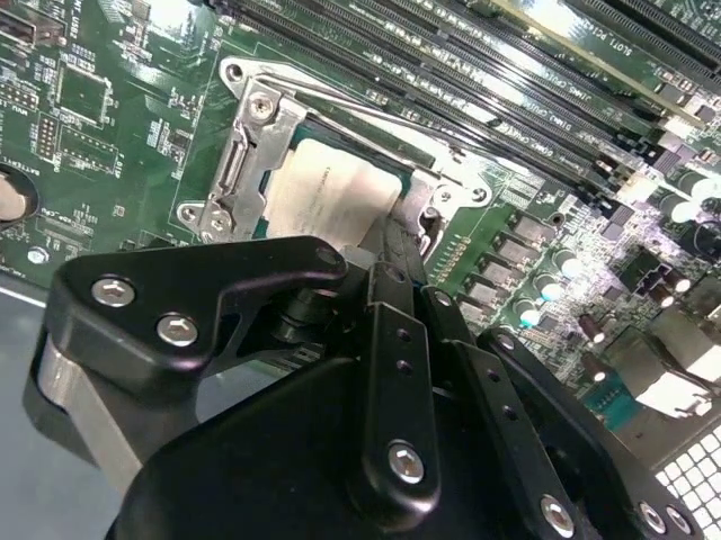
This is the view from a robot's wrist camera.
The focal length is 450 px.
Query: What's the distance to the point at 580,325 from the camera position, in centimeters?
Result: Approx. 19.1 centimeters.
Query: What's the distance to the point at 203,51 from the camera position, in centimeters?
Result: Approx. 14.5 centimeters.
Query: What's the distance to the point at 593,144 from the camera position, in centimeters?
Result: Approx. 15.3 centimeters.
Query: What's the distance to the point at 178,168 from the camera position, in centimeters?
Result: Approx. 16.5 centimeters.
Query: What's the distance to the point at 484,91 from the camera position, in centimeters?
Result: Approx. 14.7 centimeters.
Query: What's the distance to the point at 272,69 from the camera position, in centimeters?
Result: Approx. 14.6 centimeters.
